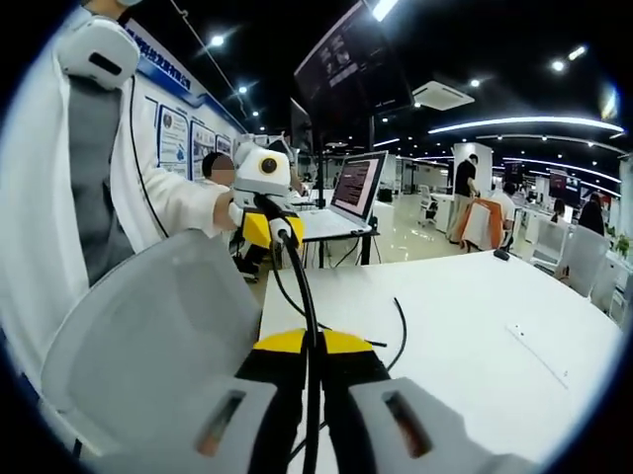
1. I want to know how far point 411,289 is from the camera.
1.8 feet
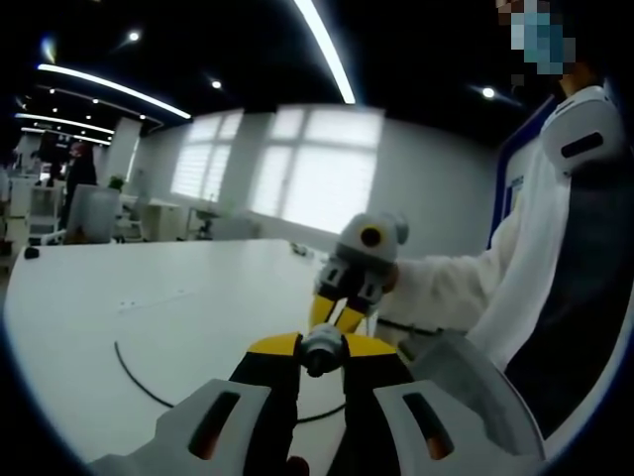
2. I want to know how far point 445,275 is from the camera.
1.0 feet
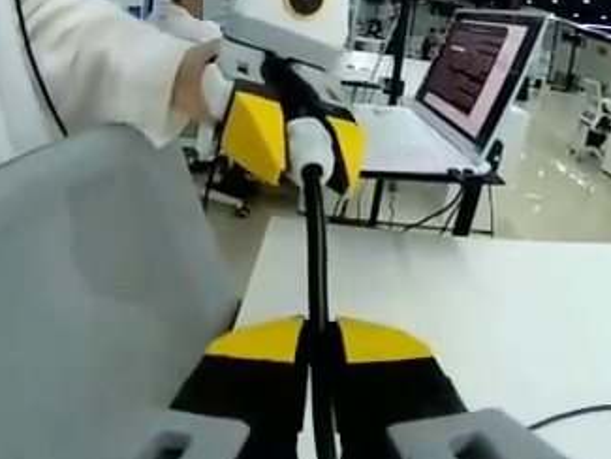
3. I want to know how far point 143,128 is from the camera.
1.0 feet
